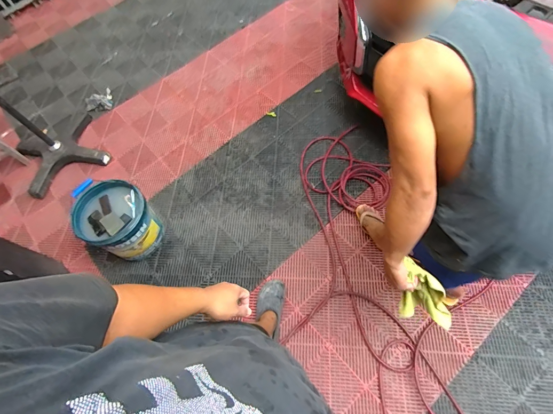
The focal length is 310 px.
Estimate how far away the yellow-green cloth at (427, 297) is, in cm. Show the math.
Edge pixels: (405, 256), (448, 330)
True size ≈ 23.0 cm
Size in pixels = √((448 − 405)² + (330 − 256)²) = 86 px
Depth = focal length × true size / size in pixels = 310 × 23.0 / 86 = 82.9 cm
